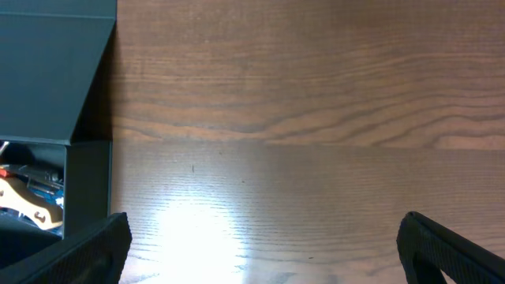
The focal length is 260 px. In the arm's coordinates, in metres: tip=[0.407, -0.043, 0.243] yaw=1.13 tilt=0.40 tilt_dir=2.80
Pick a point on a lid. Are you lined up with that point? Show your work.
Lid: pixel (55, 31)
Where the gripper would land: (258, 160)
Error right in the picture: about -0.274 m
Error up in the picture: about 0.173 m
Picture right, in the arm's axes = (cos(yaw), sin(yaw)) = (cos(1.13), sin(1.13)) = (0.427, 0.904)
Picture up, in the arm's axes = (-sin(yaw), cos(yaw)) = (-0.904, 0.427)
Move = error right * picture right + error up * picture up = -0.274 * (0.427, 0.904) + 0.173 * (-0.904, 0.427) = (-0.273, -0.174) m
New position = tip + move = (0.407, -0.043) + (-0.273, -0.174) = (0.134, -0.217) m
Distance to move = sqrt((-0.273)^2 + (-0.174)^2) = 0.324 m
Lined up (within 0.02 m)? 0.324 >= 0.02, so no
